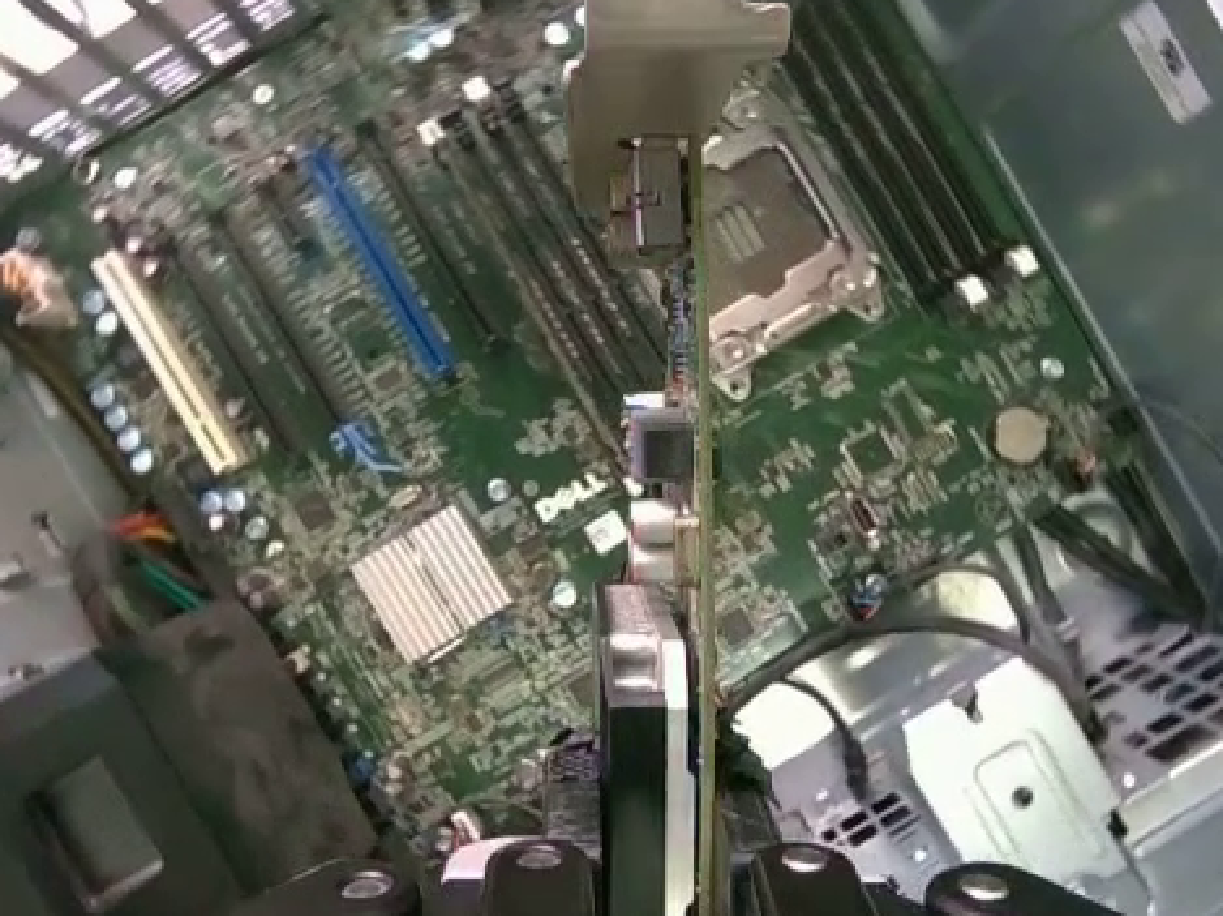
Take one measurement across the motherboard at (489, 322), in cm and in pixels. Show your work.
Real span ~ 31.7 cm
Endpoints: (156, 500), (938, 83)
Span in pixels = sqrt((938 - 156)**2 + (500 - 83)**2) = 886 px
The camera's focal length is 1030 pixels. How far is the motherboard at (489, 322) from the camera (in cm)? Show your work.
Depth = focal length * real span / span in pixels = 1030 * 31.7 / 886 = 36.9 cm
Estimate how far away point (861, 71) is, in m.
0.366
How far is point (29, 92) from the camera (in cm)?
31.7
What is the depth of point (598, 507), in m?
0.373
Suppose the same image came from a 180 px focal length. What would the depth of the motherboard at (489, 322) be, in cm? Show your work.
Depth = focal length * real span / span in pixels = 180 * 31.7 / 886 = 6.4 cm
